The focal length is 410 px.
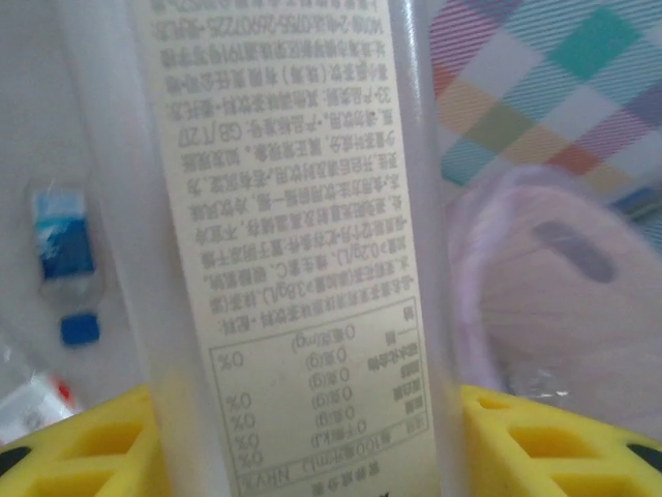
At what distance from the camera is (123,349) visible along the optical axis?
394 mm

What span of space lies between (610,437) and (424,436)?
28 millimetres

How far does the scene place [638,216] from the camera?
82.5cm

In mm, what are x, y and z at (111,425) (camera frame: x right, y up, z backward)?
(-35, -29, -66)

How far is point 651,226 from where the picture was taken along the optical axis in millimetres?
814

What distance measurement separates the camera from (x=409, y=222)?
0.197ft

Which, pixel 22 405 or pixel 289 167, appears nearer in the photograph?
pixel 289 167

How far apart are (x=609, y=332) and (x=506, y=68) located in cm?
43.5

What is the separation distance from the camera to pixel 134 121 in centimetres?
4.9

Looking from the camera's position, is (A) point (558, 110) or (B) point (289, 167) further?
(A) point (558, 110)

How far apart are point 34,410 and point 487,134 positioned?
2.402ft

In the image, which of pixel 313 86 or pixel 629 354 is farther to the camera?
pixel 629 354

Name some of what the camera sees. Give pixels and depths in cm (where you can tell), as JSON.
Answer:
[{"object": "blue-cap bottle", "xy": [67, 264], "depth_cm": 35.7}, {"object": "clear held bottle", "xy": [291, 207]}]

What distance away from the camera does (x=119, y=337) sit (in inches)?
15.65

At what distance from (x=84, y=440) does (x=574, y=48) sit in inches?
28.55

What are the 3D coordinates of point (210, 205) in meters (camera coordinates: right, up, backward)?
(-0.014, 0.005, -0.050)

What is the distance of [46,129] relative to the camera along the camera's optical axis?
0.46 m

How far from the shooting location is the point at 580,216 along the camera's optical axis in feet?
1.06
